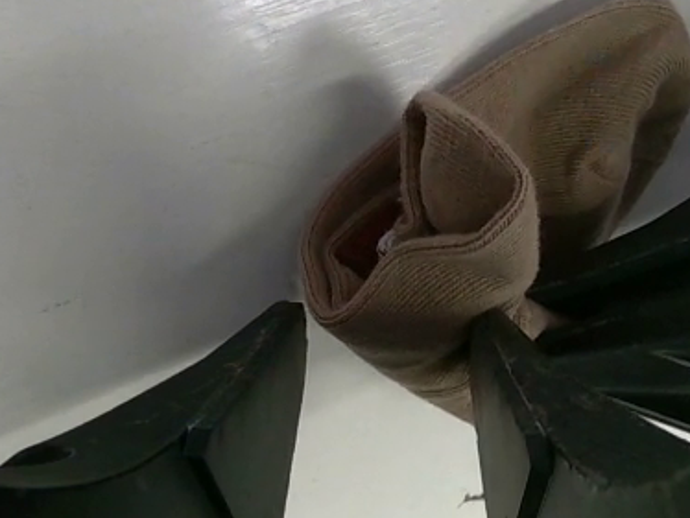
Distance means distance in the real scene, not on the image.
**Tell me the distance between the point at (465, 152) and the point at (58, 172). Answer in a sentence.**
distance from the point at (465, 152) to the point at (58, 172) is roughly 6.6 centimetres

**Which is nearer to us in this shot, the point at (58, 172) or the point at (582, 61)? Answer in a sentence.**
Looking at the point at (58, 172) and the point at (582, 61), what sits nearer the lens is the point at (58, 172).

**Under 33 centimetres from the camera, the point at (351, 340)?**
yes

**Say how far the point at (582, 61) is from the point at (351, 340). Answer in a sentence.**
In the real scene, the point at (582, 61) and the point at (351, 340) are separated by 7.3 centimetres, point to point.

**How far off is the point at (465, 152) from whoever took this picture? Answer in a sentence.**
Relative to the camera, the point at (465, 152) sits at a depth of 12.3 centimetres.

